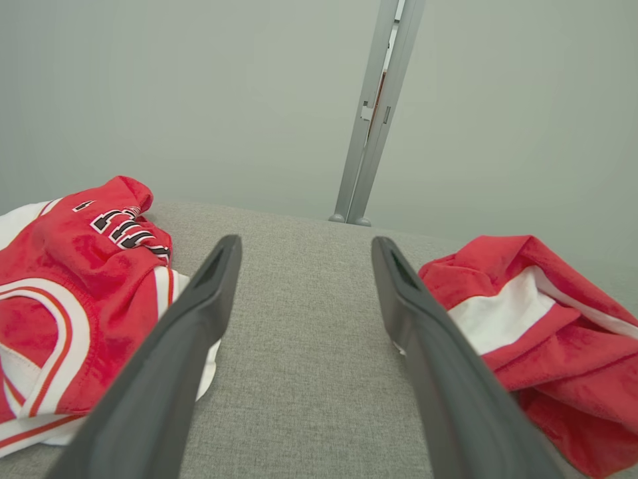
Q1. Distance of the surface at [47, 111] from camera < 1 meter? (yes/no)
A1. Yes

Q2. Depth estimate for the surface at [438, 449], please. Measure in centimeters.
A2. 6.3 centimeters

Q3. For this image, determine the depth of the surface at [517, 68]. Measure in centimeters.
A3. 65.4 centimeters

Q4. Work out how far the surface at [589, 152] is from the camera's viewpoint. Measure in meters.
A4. 0.747 meters

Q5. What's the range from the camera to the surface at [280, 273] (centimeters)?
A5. 33.3 centimeters

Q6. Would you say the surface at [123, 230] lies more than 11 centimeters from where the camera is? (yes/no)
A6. Yes

